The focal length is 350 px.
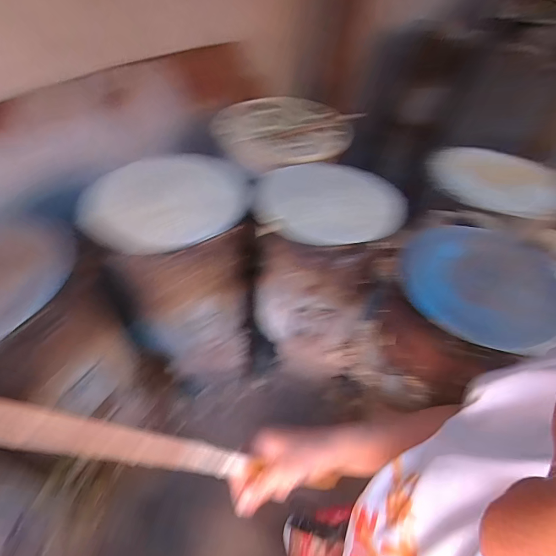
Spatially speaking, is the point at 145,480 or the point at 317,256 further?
the point at 145,480

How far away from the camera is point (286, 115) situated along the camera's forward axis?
1.272 metres

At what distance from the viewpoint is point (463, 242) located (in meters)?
0.854

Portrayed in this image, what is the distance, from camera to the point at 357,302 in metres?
0.988

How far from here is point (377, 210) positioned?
0.911 metres

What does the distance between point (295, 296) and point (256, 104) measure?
751mm

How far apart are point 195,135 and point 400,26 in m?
1.098

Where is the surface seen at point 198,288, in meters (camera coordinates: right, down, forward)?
(-0.213, 0.028, 0.929)

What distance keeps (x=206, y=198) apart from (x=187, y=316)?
0.335 meters

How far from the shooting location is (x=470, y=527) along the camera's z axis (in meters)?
0.220

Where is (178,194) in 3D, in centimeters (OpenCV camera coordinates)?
(-24.8, -20.8, 86.4)

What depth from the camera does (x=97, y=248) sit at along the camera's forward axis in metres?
0.820

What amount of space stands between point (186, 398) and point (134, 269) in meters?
0.700

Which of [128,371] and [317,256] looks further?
[128,371]

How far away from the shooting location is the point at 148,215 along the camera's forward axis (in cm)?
83.8

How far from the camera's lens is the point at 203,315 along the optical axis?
3.258 feet

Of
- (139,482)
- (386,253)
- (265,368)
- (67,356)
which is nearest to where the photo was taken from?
(67,356)

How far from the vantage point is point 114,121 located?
1201 millimetres

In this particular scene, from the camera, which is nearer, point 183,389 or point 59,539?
point 59,539

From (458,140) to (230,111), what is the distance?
5.729 feet

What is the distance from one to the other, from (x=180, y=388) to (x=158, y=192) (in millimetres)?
791

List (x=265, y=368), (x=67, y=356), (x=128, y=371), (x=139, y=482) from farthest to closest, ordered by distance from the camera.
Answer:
(x=265, y=368)
(x=139, y=482)
(x=128, y=371)
(x=67, y=356)

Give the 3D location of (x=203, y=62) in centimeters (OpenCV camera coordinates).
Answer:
(-29.5, -85.5, 136.6)
